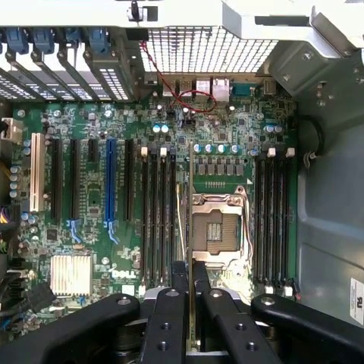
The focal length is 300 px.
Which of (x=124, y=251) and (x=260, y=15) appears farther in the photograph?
(x=124, y=251)

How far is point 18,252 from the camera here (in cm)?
31.4

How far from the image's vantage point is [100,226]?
1.081ft

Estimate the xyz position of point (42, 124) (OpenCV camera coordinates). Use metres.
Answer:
(-0.158, -0.065, 0.330)

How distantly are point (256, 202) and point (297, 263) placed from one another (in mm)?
80

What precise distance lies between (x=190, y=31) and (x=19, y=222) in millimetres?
264

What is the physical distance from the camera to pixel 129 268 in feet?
1.081

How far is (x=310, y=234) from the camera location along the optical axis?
0.309m

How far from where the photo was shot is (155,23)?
187mm

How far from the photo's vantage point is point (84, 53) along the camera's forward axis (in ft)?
0.737

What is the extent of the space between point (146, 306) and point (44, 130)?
284 millimetres

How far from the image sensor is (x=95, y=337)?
0.087 m

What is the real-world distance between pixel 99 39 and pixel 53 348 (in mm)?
202

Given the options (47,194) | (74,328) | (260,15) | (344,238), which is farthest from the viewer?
(47,194)

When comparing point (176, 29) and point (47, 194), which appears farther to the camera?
point (47, 194)

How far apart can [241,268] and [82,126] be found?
0.238m

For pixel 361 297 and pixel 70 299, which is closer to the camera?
pixel 361 297

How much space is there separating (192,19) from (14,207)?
0.857 feet

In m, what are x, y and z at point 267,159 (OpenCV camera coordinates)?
(0.093, -0.024, 0.331)

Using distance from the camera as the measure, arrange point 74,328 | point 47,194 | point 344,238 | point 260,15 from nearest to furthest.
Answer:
point 74,328, point 260,15, point 344,238, point 47,194

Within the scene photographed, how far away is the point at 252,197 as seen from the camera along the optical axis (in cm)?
33.6

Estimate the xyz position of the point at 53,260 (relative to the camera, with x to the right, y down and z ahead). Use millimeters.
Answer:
(-142, 87, 319)

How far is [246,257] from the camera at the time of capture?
332mm
